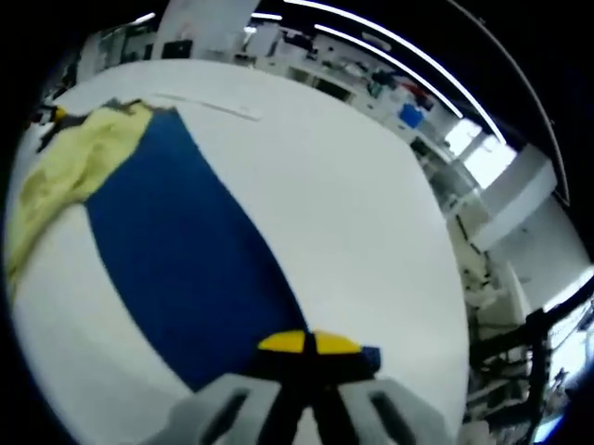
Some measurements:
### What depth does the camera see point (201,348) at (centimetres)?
9.2

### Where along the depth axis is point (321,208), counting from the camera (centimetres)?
20.8

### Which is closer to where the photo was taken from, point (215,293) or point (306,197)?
point (215,293)

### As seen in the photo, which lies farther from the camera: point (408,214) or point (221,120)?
point (408,214)

